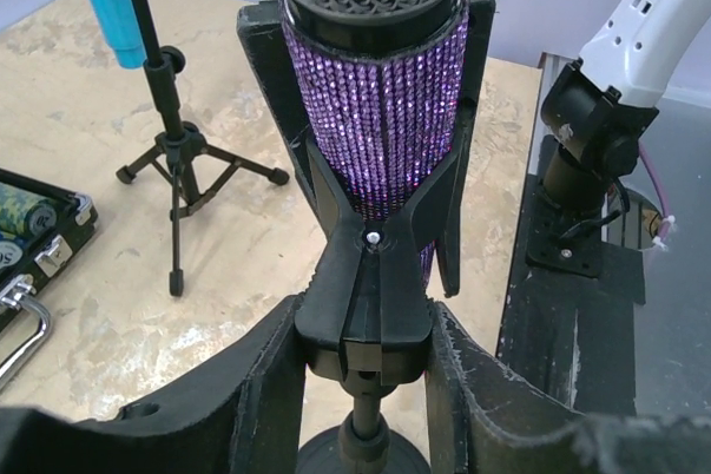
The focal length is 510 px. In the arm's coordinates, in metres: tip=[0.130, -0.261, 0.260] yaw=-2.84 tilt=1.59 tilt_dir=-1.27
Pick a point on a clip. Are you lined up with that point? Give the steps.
Clip: at (364, 282)
Spot straight below the gripper: (366, 310)
Offset right in the image ≈ -0.001 m
Offset up in the image ≈ -0.004 m
Image right, in the arm's axes = (cos(yaw), sin(yaw)) = (cos(-2.84), sin(-2.84)) = (-0.955, -0.297)
Image up, in the arm's axes = (-sin(yaw), cos(yaw)) = (0.297, -0.955)
Move = offset right × image right + offset up × image up = -0.001 × (-0.955, -0.297) + (-0.004) × (0.297, -0.955) = (0.000, 0.004) m
New position = tip + move = (0.130, -0.261) + (0.000, 0.004) = (0.130, -0.257) m
Length of the move = √(0.000² + 0.004²) = 0.004 m
Lined up (within 0.02 m)? 0.004 < 0.02, so yes
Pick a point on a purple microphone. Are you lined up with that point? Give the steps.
Purple microphone: at (375, 117)
Spot straight below the gripper: (366, 310)
Offset right in the image ≈ 0.000 m
Offset up in the image ≈ 0.050 m
Image right, in the arm's axes = (cos(yaw), sin(yaw)) = (cos(-2.84), sin(-2.84)) = (-0.955, -0.297)
Image up, in the arm's axes = (-sin(yaw), cos(yaw)) = (0.297, -0.955)
Move = offset right × image right + offset up × image up = 0.000 × (-0.955, -0.297) + 0.050 × (0.297, -0.955) = (0.015, -0.048) m
New position = tip + move = (0.130, -0.261) + (0.015, -0.048) = (0.145, -0.309) m
Length of the move = √(0.015² + (-0.048)²) = 0.050 m
Lined up (within 0.02 m)? 0.050 ≥ 0.02, so no
